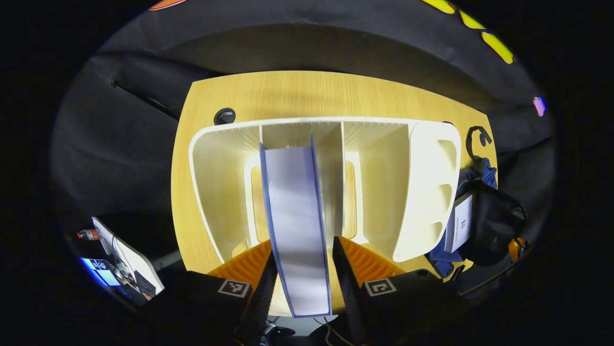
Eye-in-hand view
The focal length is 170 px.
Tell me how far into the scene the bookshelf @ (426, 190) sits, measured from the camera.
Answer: 18.0 centimeters
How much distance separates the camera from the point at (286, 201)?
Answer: 10.2 centimeters
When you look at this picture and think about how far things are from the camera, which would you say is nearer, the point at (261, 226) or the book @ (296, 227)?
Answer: The book @ (296, 227)
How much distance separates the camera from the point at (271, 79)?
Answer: 34.0 centimeters
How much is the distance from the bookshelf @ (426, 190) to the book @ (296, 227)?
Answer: 18.2 centimeters
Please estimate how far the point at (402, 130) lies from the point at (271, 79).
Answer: 32.7 centimeters
